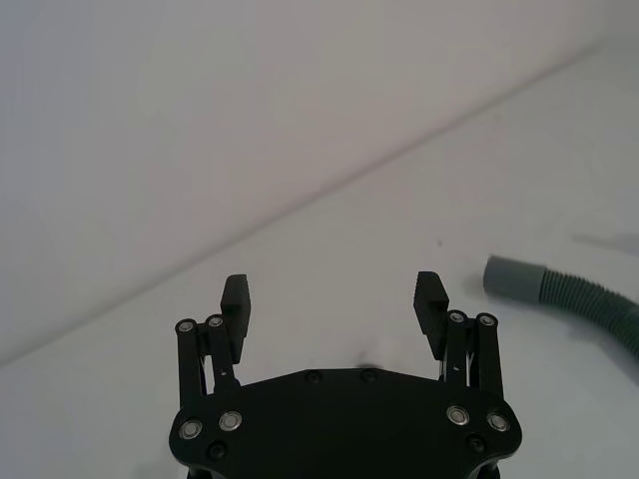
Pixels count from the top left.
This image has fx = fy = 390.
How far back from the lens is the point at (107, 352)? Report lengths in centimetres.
29.2 centimetres
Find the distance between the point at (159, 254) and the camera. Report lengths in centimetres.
36.4 centimetres
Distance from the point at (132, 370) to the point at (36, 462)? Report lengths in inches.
2.7 inches
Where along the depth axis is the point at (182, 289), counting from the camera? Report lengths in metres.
0.343 metres
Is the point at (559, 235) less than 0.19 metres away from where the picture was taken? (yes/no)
No
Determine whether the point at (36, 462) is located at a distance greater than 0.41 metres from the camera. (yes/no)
No
